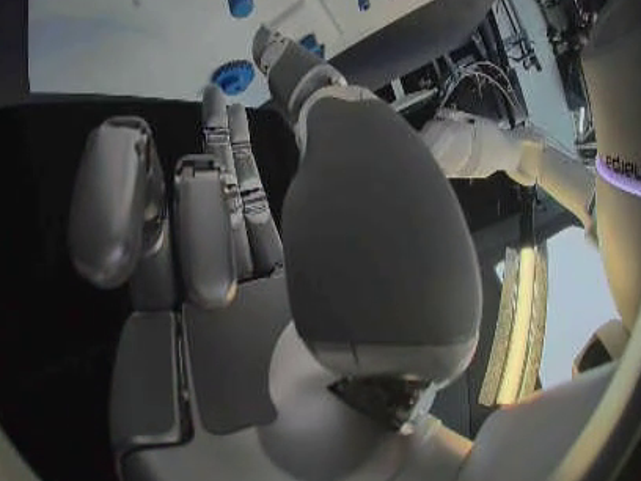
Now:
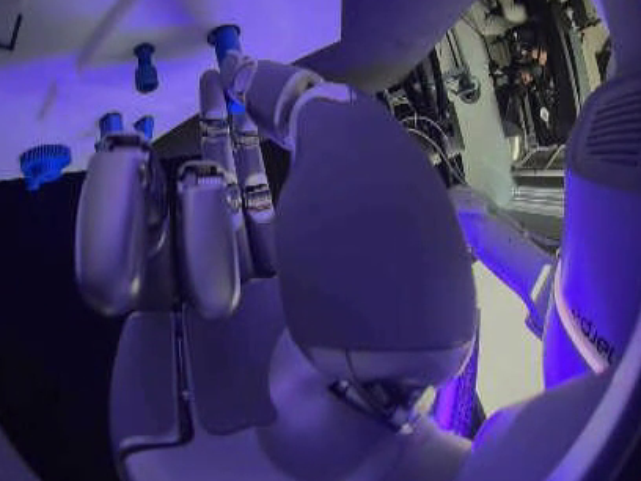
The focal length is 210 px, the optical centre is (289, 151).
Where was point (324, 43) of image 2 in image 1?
[426, 2]
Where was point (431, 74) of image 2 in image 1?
[491, 35]
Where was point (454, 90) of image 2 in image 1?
[515, 57]
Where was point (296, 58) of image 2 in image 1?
[409, 12]
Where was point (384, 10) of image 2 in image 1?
out of view
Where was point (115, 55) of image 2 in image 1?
out of view
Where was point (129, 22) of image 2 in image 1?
out of view
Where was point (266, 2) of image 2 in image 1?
out of view
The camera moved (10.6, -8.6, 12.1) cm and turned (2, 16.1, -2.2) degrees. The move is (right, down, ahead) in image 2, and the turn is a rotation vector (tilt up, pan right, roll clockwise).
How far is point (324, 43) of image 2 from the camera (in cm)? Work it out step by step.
Same point in image 1: (426, 2)
Lens distortion: too large to triangulate
Depth by eye ≈ 19.3 cm
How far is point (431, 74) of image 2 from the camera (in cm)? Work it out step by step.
Same point in image 1: (491, 35)
Lens distortion: too large to triangulate
Depth by eye ≈ 46.8 cm
